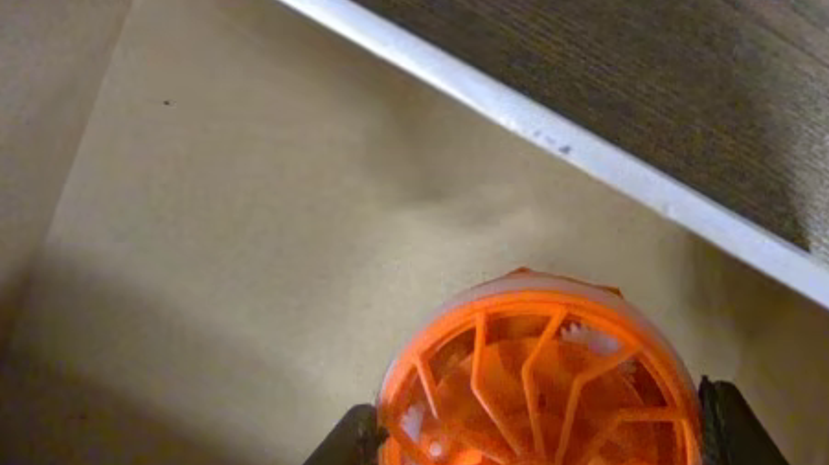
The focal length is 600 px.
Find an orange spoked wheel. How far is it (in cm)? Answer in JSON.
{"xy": [539, 414], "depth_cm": 8.4}
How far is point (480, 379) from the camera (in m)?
0.087
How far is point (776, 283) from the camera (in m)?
0.151
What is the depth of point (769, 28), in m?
0.141
